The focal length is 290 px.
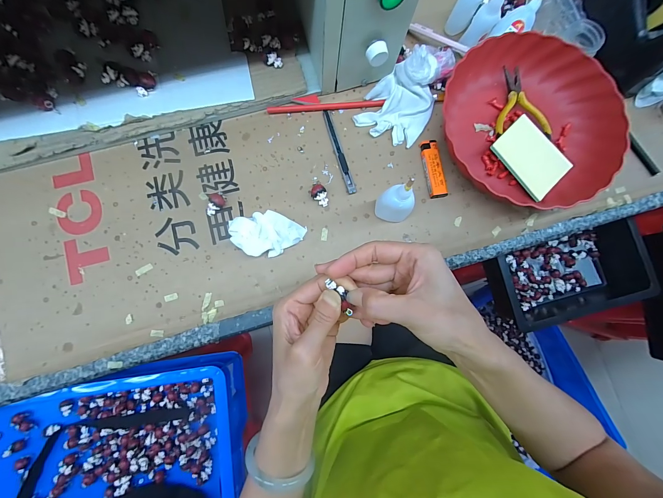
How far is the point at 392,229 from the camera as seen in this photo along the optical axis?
0.395 meters

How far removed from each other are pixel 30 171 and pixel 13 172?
0.067 ft

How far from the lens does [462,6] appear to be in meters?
0.412

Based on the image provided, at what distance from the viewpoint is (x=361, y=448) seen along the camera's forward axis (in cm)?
32.5

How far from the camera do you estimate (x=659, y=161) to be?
1.422ft

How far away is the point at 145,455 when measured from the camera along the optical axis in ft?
1.837

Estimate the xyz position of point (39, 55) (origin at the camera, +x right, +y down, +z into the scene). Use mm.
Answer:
(-380, -251, 375)

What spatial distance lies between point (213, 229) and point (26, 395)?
0.981ft

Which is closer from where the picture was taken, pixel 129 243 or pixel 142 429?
pixel 129 243

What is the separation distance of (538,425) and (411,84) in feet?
1.385

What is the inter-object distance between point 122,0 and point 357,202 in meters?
0.411

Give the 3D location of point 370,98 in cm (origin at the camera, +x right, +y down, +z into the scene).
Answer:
(5.6, -21.5, 41.3)

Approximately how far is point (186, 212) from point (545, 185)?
494 mm

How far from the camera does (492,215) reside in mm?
405

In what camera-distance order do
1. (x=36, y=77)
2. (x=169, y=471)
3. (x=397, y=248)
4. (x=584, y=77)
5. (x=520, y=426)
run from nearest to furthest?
(x=397, y=248) < (x=520, y=426) < (x=36, y=77) < (x=584, y=77) < (x=169, y=471)

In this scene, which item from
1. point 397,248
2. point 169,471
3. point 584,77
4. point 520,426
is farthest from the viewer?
point 169,471

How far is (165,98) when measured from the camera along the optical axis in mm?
383

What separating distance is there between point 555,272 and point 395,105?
0.551m

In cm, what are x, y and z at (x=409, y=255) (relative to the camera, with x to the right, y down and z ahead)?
(6.0, 0.5, 22.3)

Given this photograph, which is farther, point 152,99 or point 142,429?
point 142,429

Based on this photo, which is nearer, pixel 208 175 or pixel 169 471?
pixel 208 175

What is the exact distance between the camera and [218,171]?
39.4 cm

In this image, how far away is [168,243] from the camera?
0.377 m
